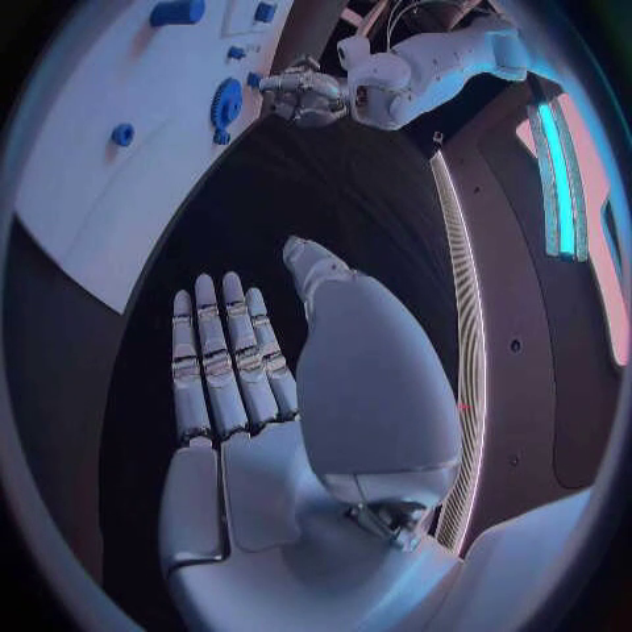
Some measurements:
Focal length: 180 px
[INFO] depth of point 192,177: 19.4 centimetres.
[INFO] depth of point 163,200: 15.7 centimetres.
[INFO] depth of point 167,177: 14.3 centimetres.
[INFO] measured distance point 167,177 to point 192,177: 5.9 centimetres.
